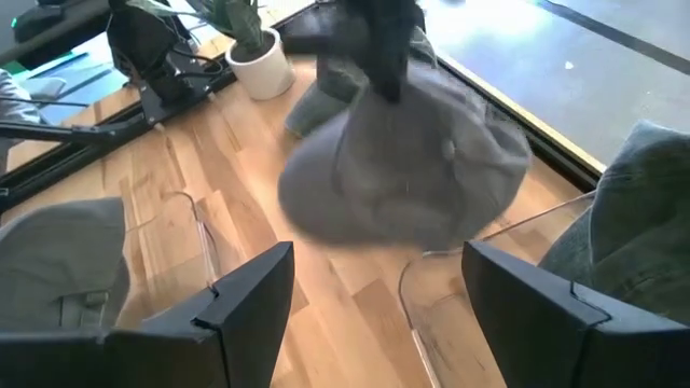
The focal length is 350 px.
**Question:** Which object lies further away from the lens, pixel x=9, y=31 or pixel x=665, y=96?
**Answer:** pixel x=665, y=96

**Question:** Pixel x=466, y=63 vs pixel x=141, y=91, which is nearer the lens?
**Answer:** pixel x=141, y=91

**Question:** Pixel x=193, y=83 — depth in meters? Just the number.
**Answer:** 0.644

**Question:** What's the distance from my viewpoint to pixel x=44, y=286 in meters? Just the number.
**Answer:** 0.322

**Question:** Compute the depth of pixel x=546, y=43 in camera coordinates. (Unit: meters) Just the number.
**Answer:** 1.805

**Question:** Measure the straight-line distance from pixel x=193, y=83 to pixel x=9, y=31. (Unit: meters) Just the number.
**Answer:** 0.691

